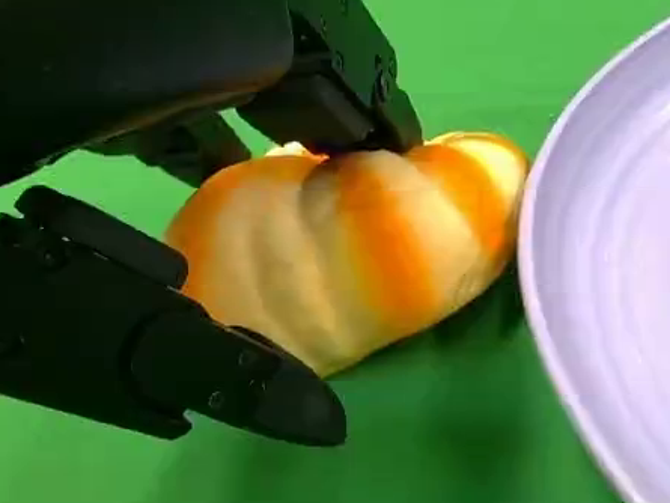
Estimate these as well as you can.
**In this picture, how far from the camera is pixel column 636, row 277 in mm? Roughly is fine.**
132 mm

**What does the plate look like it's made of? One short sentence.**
It looks like it's made of plastic.

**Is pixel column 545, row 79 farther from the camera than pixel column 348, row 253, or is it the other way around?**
pixel column 545, row 79

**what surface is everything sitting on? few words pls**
Plain green surface

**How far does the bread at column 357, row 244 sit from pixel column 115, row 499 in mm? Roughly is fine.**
98 mm

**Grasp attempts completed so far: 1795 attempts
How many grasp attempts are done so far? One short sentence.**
1795 grasp attempts have been completed so far.

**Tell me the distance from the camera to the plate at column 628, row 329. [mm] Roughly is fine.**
124 mm

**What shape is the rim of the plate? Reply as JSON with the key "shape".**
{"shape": "round"}

